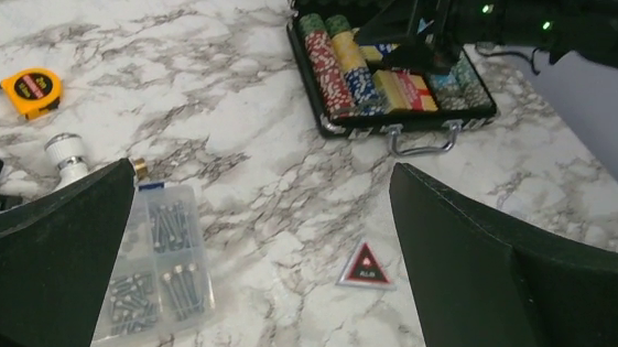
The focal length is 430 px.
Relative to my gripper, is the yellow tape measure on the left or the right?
left
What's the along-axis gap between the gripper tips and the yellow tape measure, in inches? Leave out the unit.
10.3
